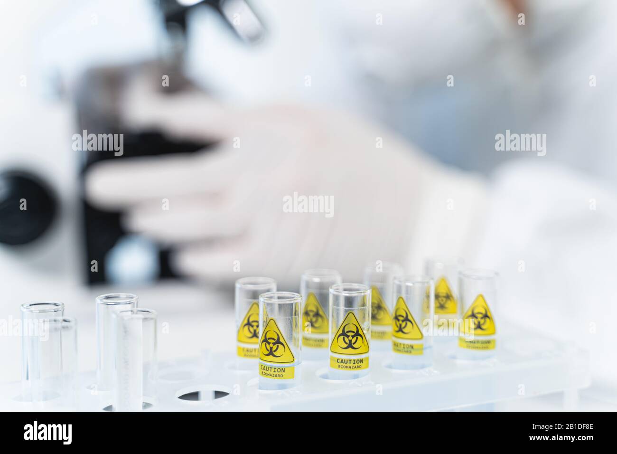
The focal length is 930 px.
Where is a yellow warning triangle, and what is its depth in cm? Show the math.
Position in the image: (275, 345)
Edge pixels: (266, 324), (281, 363)
Span in the image = √((281 - 266)² + (363 - 324)²) = 42 px
Physical span ≈ 1.5 cm
Distance = focal length · physical span / span in the image = 930 · 1.5 / 42 = 33.2 cm
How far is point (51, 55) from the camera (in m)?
0.522
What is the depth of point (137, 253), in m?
0.516
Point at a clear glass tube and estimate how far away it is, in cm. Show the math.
Position in the image: (135, 359)
Edge pixels: (134, 410), (136, 308)
Span in the image = √((136 - 134)² + (410 - 308)²) = 102 px
Physical span ≈ 3.4 cm
Distance = focal length · physical span / span in the image = 930 · 3.4 / 102 = 31.0 cm
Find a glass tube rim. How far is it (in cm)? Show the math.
Position in the image: (135, 312)
Edge pixels: (112, 314), (156, 313)
Span in the image = √((156 - 112)² + (314 - 313)²) = 44 px
Physical span ≈ 1.5 cm
Distance = focal length · physical span / span in the image = 930 · 1.5 / 44 = 31.7 cm
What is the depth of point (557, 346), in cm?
37.5
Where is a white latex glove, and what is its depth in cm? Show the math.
Position in the image: (275, 171)
Edge pixels: (89, 174), (481, 211)
Span in the image = √((481 - 89)² + (211 - 174)²) = 394 px
Physical span ≈ 23.5 cm
Distance = focal length · physical span / span in the image = 930 · 23.5 / 394 = 55.5 cm
